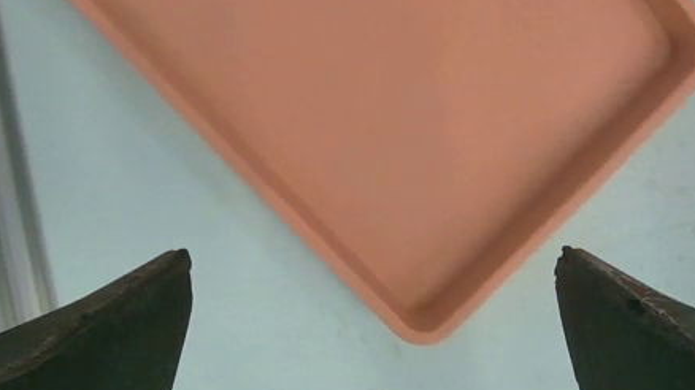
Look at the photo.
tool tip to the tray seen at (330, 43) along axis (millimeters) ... 186
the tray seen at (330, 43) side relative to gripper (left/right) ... left
